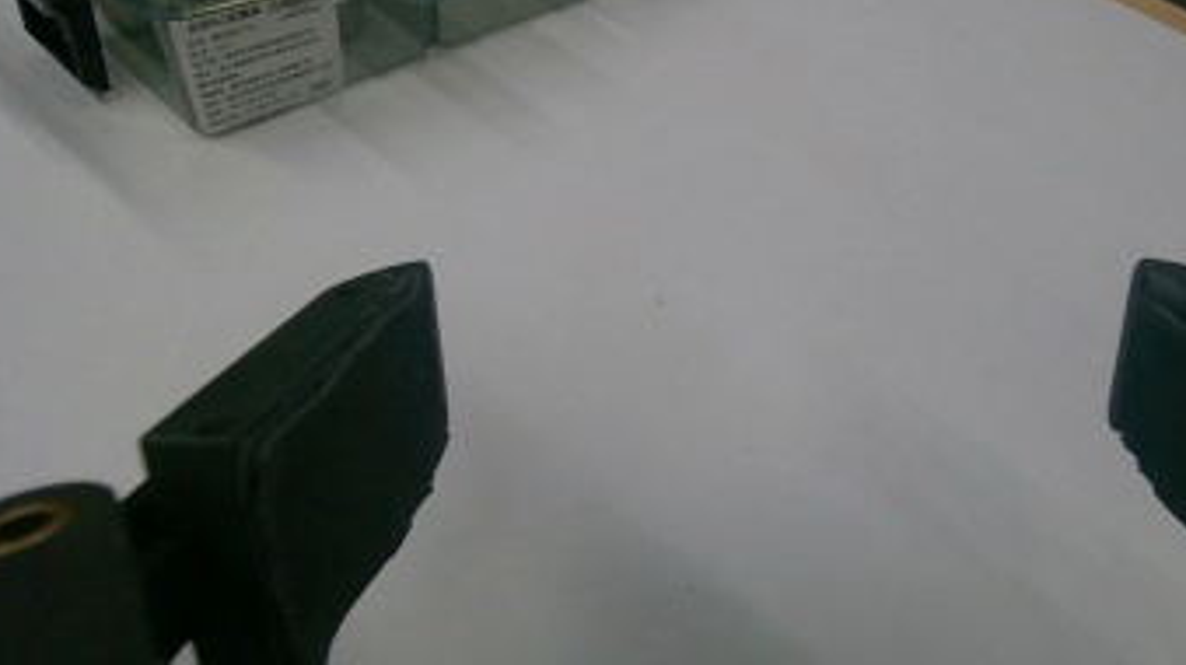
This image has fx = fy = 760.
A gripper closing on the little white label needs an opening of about 3.3 cm.
